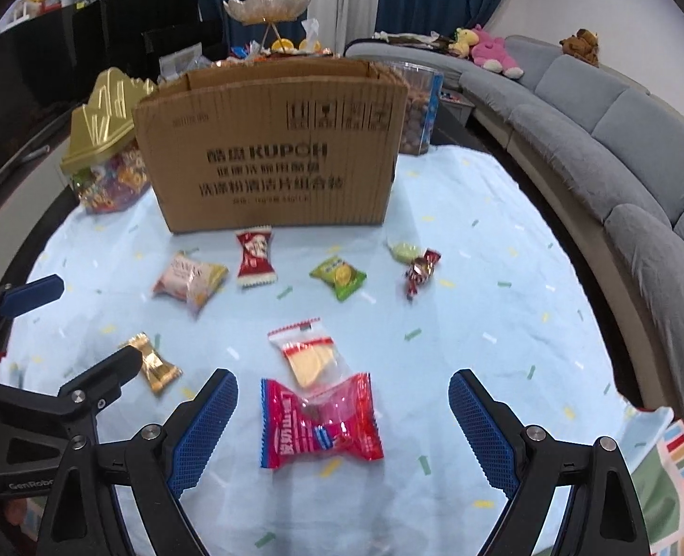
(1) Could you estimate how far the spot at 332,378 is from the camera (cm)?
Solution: Seen from the camera, the spot at 332,378 lies at a depth of 19.0 centimetres.
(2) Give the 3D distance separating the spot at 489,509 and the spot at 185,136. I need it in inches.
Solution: In the real scene, the spot at 489,509 and the spot at 185,136 are separated by 14.3 inches, point to point.
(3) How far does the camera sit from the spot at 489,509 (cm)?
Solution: The spot at 489,509 lies at roughly 13.2 centimetres from the camera.
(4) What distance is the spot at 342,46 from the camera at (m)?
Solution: Seen from the camera, the spot at 342,46 lies at a depth of 1.880 metres.
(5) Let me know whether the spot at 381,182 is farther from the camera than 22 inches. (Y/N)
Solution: N.
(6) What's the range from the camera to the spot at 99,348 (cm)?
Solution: The depth of the spot at 99,348 is 18.9 centimetres.
